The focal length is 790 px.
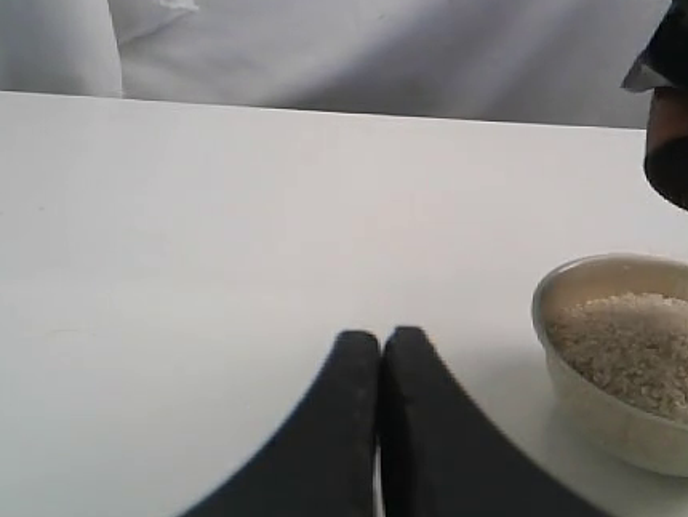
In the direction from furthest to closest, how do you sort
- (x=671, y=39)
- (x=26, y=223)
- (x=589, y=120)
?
(x=589, y=120)
(x=26, y=223)
(x=671, y=39)

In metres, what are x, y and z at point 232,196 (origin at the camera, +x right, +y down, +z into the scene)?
(-0.078, -0.044, 0.554)

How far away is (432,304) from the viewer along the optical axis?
45.7 cm

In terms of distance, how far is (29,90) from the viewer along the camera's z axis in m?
0.74

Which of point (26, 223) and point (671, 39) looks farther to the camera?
point (26, 223)

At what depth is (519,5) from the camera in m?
0.81

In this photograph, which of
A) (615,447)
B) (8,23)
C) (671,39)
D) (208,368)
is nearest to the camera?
(671,39)

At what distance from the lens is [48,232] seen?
51.5 cm

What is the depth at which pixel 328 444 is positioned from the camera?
8.4 centimetres

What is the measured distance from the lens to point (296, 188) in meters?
0.56

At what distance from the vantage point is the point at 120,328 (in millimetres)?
438

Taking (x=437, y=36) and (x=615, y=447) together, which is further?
(x=437, y=36)

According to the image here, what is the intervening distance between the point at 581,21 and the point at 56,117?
0.54 meters

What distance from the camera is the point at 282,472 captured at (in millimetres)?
78

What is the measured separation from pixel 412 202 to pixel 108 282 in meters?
0.21

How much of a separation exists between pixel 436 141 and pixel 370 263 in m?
0.18

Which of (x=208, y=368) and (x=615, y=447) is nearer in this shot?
(x=615, y=447)

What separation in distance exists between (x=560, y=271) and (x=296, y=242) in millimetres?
179

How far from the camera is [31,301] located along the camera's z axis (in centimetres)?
45.8

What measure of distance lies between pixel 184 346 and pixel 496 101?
1.873 ft

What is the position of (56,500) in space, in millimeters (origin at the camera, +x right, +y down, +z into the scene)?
(-122, 103, 353)

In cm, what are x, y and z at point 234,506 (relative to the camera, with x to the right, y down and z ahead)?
(-0.9, 2.1, 7.1)

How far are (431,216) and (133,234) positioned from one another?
197mm
